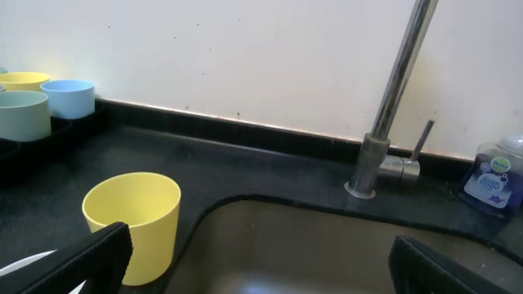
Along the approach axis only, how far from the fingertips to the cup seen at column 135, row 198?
13.5 cm.
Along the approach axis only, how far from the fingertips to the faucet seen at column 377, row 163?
26.5 cm.
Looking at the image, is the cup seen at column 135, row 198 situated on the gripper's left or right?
Left, that's it.
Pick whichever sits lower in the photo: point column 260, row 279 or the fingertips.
In the photo, point column 260, row 279 appears lower than the fingertips.
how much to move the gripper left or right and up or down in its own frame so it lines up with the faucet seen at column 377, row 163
Shift 16.4 cm right and 12.5 cm down.
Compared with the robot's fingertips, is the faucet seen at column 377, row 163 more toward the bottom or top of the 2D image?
The faucet seen at column 377, row 163 is nearer the top of the 2D image than the robot's fingertips.
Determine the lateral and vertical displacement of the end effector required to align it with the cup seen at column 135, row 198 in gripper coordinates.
It's 12.5 cm left and 9.0 cm down in the gripper's frame.
